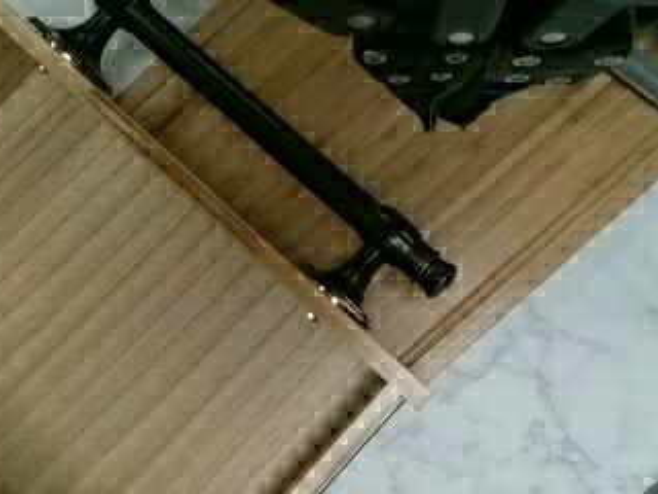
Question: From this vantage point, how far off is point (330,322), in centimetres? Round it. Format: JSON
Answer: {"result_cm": 33}

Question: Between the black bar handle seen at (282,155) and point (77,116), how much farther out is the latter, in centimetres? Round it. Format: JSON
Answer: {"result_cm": 8}

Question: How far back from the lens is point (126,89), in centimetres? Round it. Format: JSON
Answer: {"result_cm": 46}

